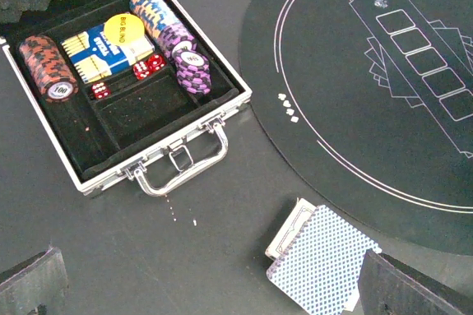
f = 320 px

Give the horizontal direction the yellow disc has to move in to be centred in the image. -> right
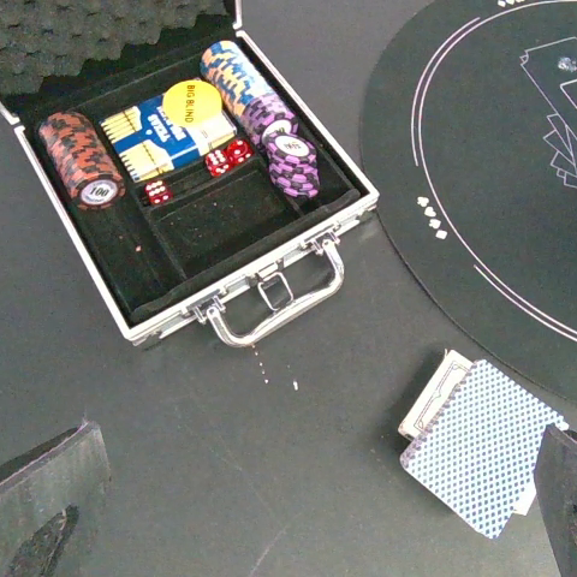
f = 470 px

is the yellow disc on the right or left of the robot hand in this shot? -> left
